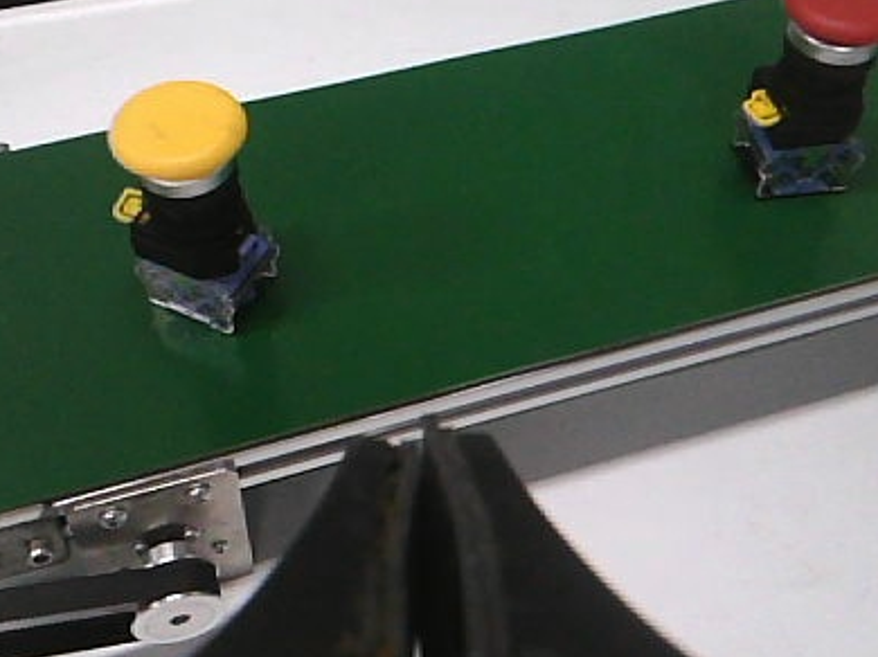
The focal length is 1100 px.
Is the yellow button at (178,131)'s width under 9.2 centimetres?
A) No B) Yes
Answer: B) Yes
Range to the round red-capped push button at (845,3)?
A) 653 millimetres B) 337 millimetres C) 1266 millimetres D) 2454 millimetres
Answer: B) 337 millimetres
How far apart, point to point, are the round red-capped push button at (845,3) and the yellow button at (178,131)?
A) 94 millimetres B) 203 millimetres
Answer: B) 203 millimetres
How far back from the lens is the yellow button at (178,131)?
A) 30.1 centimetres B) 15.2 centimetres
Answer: A) 30.1 centimetres
